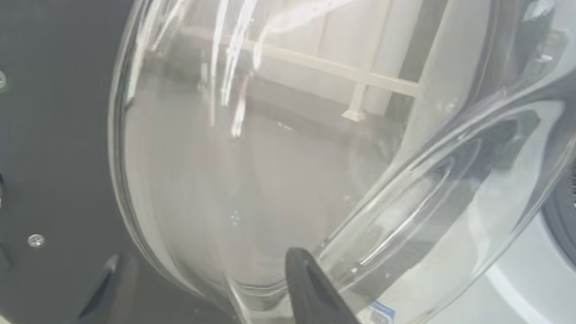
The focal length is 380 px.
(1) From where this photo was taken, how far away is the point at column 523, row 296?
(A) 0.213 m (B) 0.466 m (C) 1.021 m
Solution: (B)
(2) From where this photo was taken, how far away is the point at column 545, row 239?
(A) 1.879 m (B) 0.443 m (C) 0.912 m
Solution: (B)
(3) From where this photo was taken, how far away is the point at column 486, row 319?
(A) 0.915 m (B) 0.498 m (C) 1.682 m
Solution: (B)
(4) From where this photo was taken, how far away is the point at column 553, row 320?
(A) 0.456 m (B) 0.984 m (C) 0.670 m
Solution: (A)
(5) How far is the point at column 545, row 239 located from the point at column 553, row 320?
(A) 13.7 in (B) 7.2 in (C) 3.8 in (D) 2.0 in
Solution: (C)
